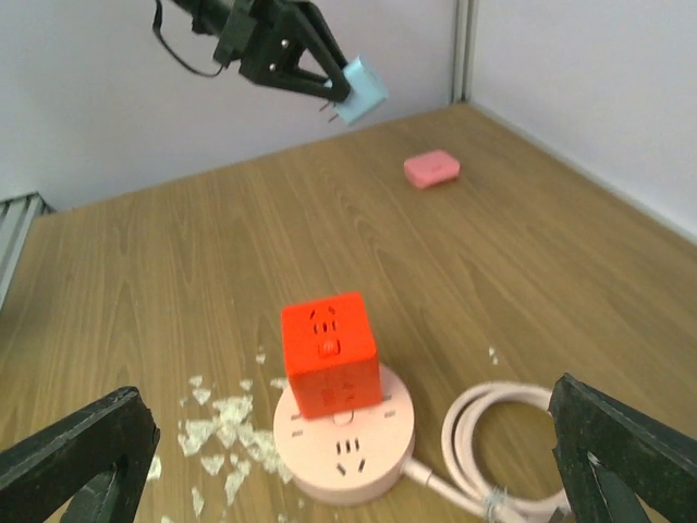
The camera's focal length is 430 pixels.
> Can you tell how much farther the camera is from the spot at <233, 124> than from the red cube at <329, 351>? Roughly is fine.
approximately 410 mm
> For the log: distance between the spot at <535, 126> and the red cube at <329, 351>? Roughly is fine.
approximately 537 mm
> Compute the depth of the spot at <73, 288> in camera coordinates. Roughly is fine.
approximately 481 mm
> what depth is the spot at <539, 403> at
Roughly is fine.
approximately 314 mm
